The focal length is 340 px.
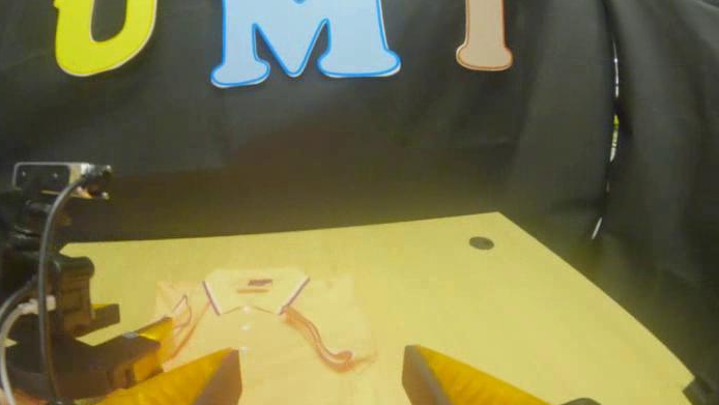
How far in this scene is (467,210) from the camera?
0.74 meters

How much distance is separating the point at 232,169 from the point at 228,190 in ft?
0.16

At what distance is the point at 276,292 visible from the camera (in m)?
0.45

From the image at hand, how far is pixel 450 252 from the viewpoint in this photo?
0.59 m

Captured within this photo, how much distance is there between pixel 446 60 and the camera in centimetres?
56.5

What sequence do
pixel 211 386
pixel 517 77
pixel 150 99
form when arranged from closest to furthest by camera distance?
pixel 211 386 < pixel 150 99 < pixel 517 77

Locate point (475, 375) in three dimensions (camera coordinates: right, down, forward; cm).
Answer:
(4.8, 7.7, 10.9)

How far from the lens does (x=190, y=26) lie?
18.27 inches

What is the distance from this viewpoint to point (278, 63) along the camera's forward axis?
0.53 metres

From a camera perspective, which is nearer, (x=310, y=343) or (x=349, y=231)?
(x=310, y=343)

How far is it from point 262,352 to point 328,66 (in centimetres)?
51.8

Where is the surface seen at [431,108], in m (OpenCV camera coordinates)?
(0.142, -0.206, 0.608)

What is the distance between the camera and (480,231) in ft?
2.19

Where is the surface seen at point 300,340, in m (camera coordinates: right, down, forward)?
(-0.069, 0.193, 0.372)

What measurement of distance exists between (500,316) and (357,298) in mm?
215

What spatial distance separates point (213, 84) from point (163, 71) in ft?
0.36

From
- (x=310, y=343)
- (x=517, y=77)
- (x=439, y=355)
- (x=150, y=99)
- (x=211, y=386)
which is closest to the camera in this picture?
(x=211, y=386)

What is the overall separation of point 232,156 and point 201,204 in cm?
13.2

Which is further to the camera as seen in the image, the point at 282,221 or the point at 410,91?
the point at 282,221

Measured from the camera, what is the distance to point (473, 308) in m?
0.44

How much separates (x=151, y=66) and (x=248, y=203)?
36.8 cm

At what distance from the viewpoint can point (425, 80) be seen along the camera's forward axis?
578 mm

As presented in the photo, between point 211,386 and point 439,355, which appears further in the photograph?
point 439,355
